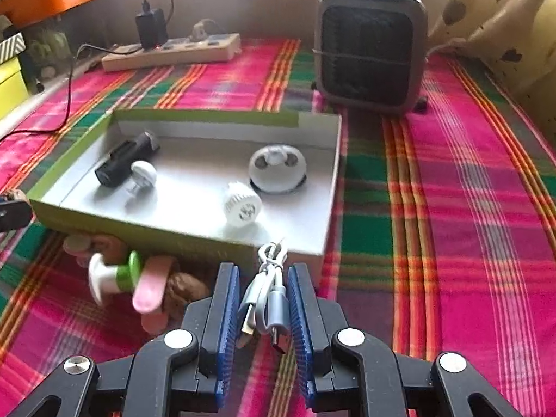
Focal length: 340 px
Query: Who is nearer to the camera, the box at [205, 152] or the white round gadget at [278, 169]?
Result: The white round gadget.
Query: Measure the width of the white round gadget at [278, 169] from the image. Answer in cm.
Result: ~4.5 cm.
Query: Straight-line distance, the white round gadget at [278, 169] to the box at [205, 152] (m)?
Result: ~0.086 m.
